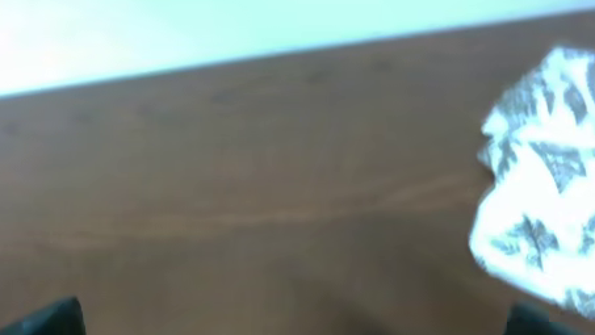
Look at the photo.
pixel (364, 199) → pixel (198, 37) length (cm):
38.7
pixel (87, 95) → pixel (176, 55) length (cm):
14.9
pixel (163, 111) → pixel (286, 172) length (cm):
23.2
